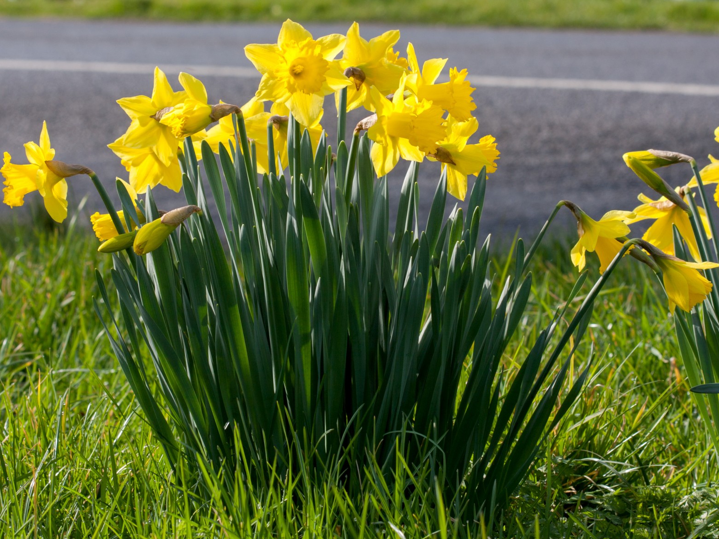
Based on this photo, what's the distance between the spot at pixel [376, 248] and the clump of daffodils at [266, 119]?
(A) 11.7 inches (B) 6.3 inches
(B) 6.3 inches
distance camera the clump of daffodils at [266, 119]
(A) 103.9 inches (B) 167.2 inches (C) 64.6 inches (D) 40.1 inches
(D) 40.1 inches
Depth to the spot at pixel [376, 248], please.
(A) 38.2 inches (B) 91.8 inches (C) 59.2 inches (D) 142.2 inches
(A) 38.2 inches
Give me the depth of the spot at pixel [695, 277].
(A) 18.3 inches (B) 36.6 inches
(B) 36.6 inches
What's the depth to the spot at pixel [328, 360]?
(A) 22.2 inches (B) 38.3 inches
(B) 38.3 inches
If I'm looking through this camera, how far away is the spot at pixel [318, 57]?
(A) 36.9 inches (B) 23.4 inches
(A) 36.9 inches
